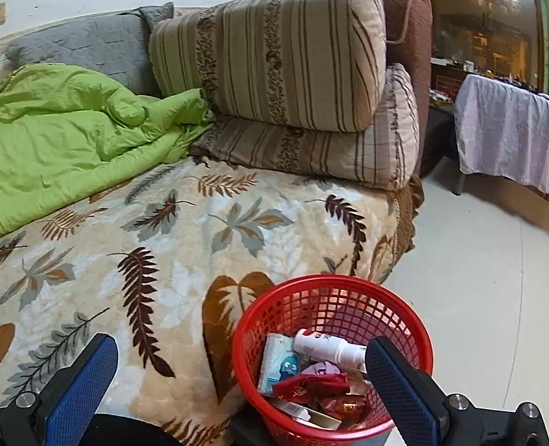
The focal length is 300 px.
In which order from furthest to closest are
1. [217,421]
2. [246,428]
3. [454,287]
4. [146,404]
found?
[454,287]
[246,428]
[217,421]
[146,404]

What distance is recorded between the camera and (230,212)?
1.749 feet

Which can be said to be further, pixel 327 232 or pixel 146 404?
pixel 327 232

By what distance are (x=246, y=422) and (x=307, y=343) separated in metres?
0.161

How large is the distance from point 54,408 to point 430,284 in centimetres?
114.6

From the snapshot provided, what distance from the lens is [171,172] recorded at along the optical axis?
73.7 centimetres

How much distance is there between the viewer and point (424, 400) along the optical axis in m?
0.065

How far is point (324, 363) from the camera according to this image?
0.310 metres

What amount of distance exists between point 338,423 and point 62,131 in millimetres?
920

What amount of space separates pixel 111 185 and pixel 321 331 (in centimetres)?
60.9

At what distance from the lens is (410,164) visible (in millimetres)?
586

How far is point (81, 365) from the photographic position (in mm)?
72

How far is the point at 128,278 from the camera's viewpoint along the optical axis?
37.0 cm

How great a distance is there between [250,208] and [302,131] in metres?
0.270

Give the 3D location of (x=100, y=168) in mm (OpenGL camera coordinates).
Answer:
(-441, 150, -664)

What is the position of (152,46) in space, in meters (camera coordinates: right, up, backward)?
(-0.390, 0.610, -0.821)

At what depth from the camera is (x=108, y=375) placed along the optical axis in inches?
3.44

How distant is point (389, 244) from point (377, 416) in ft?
1.379

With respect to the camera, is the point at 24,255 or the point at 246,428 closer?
the point at 246,428

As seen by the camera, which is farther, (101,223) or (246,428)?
(101,223)

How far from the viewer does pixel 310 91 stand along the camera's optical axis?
0.595 m

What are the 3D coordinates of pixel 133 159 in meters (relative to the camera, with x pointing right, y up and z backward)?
(-0.370, 0.177, -0.722)

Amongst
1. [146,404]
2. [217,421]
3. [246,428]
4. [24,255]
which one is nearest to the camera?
[146,404]
